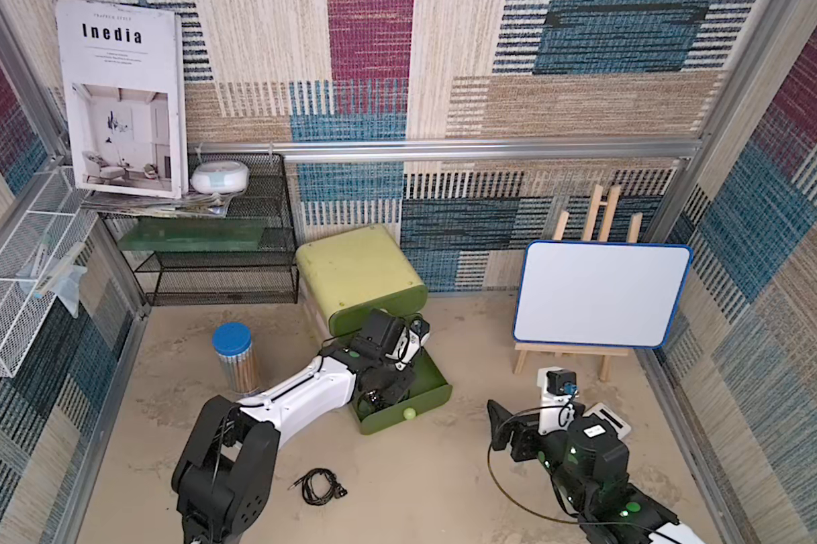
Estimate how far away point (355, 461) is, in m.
0.97
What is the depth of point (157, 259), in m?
1.15
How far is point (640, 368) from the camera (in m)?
1.11
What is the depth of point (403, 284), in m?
0.94
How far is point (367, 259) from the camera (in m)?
0.98
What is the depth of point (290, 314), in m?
1.18
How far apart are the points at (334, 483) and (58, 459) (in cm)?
51.0
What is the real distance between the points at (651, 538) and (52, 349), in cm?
98.1
